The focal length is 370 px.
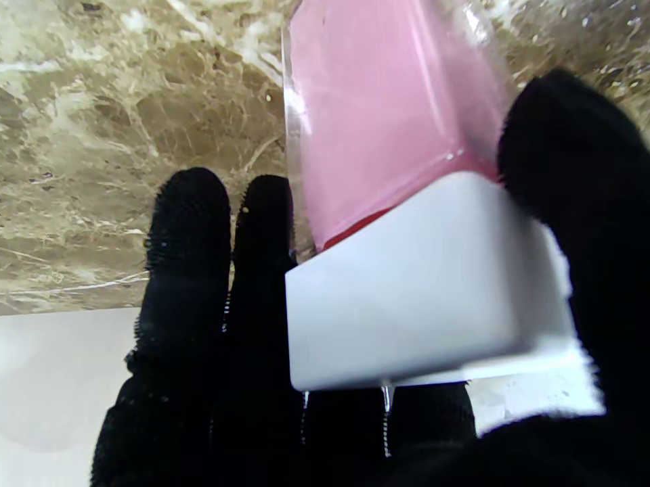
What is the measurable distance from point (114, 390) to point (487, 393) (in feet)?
1.52

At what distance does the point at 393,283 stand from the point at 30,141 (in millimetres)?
215

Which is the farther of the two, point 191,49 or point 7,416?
point 7,416

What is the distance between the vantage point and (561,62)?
174mm

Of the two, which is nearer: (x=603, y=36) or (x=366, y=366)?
(x=366, y=366)

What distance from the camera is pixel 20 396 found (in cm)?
42.2

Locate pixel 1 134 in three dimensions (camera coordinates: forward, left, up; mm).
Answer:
(189, 161, 54)

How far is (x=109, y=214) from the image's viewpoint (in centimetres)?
25.8

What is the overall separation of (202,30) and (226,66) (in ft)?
0.06

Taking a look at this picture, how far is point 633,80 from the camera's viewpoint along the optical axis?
0.615 feet

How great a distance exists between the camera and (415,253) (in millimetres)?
65

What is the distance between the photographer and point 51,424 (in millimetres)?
413

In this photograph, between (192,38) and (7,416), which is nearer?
(192,38)

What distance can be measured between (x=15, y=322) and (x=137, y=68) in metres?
0.44

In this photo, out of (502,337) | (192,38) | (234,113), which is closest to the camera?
(502,337)

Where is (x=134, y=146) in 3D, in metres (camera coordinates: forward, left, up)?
(0.204, 0.102, 0.052)

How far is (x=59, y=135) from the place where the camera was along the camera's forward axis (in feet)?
0.63

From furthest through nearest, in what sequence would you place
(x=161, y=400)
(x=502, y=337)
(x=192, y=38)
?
(x=192, y=38), (x=161, y=400), (x=502, y=337)

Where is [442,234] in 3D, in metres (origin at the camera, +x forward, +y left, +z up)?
(0.062, -0.020, 0.002)

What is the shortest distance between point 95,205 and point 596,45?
297 mm

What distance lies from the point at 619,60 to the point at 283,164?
0.18 metres

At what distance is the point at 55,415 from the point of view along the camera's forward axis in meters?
0.42

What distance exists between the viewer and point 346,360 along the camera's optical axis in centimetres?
7.4
